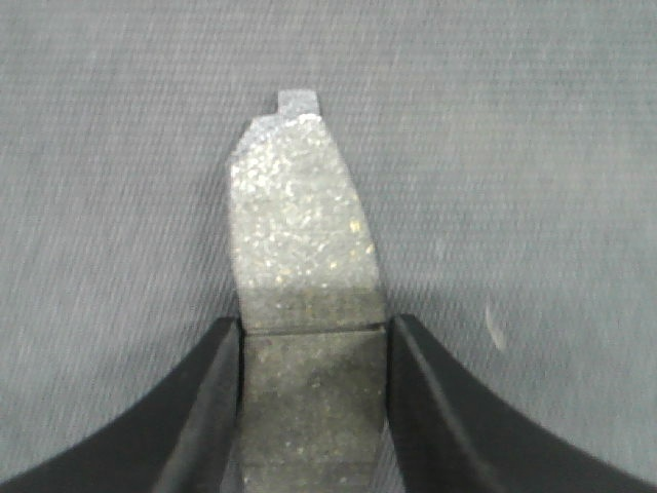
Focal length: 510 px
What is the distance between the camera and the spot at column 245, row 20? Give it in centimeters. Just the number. 12.9
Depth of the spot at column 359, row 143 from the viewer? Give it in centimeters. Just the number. 13.0
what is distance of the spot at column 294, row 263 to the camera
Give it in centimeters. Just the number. 11.0
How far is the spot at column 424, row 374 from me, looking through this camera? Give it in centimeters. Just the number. 9.1
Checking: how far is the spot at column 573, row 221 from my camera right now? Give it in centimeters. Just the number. 13.1
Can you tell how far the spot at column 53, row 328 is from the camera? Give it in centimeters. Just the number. 13.0
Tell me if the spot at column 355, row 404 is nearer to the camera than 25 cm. Yes
